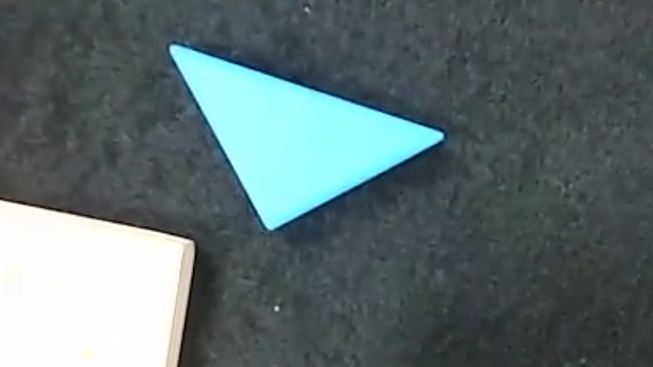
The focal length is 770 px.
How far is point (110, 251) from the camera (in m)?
0.136
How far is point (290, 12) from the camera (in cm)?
13.5
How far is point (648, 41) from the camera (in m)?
0.137
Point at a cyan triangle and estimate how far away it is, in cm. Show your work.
Location: (300, 139)
Edges: (262, 226), (308, 86)
Size in the image = sqrt((308 - 262)**2 + (226 - 86)**2) = 147 px
True size ~ 2.5 cm
Depth = focal length * true size / size in the image = 770 * 2.5 / 147 = 13.1 cm
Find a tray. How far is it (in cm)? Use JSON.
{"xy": [38, 308], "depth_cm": 13.9}
